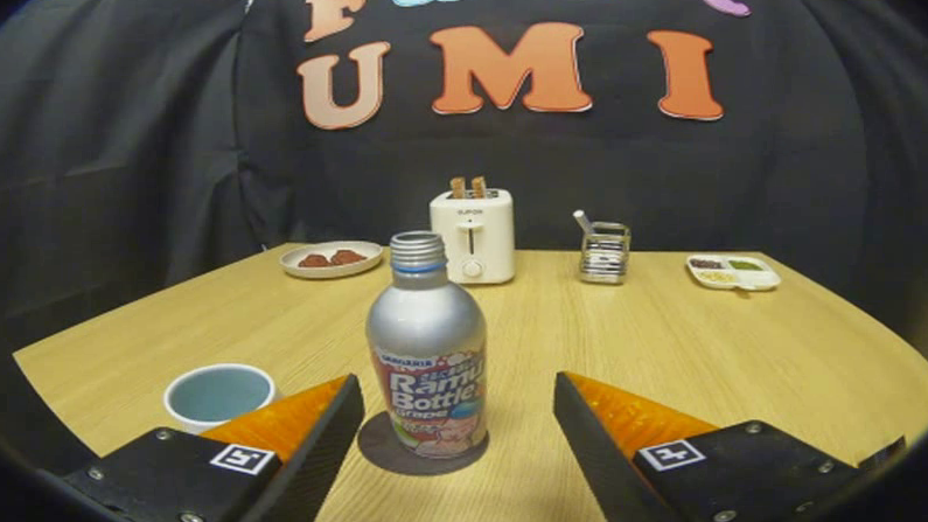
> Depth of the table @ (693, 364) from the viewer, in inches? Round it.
Somewhere near 13in.
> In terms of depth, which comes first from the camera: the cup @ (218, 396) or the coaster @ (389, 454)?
The cup.
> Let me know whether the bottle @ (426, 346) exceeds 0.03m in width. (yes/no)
yes
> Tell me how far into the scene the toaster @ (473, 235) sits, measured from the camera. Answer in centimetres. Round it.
I'd say 66cm.
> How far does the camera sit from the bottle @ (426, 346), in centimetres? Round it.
Close to 20cm.
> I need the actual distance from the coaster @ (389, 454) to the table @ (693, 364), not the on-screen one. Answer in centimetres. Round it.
Around 33cm.
